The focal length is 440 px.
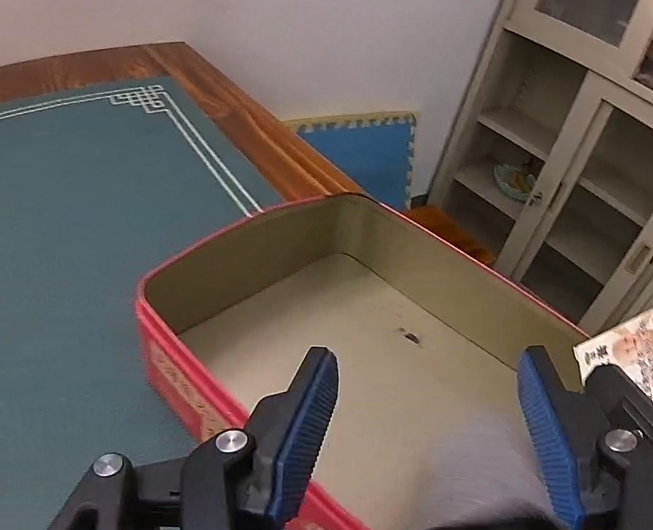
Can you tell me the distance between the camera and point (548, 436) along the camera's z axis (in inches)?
3.11

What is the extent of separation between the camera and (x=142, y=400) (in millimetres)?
215

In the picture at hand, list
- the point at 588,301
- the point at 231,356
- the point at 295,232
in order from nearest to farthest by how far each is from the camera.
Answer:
the point at 231,356 → the point at 295,232 → the point at 588,301

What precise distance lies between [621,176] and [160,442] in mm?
1472

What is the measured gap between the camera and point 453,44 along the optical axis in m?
1.080

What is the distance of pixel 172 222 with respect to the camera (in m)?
0.324

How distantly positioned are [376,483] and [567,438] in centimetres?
15.0

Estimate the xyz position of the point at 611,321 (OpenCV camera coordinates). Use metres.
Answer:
(0.829, 0.185, 1.098)

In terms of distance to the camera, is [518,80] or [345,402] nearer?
[345,402]

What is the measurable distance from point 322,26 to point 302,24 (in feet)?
0.176

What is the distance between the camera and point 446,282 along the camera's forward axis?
27.1 centimetres

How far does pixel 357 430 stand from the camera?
0.221 metres

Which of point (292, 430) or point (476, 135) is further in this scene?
point (476, 135)

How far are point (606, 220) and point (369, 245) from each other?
1.316 metres

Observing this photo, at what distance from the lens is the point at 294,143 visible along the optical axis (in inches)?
18.23

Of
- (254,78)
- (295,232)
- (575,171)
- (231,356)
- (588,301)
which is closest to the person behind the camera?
(231,356)

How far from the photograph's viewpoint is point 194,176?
0.374 metres

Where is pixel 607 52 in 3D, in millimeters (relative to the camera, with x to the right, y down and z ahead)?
(696, -550, 861)

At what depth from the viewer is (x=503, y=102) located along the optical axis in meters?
1.358

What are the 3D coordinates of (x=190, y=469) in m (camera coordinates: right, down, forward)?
(-0.027, 0.038, 0.074)

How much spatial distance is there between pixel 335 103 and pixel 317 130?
0.080 m

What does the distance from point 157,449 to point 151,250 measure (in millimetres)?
147

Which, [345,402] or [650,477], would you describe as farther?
[345,402]
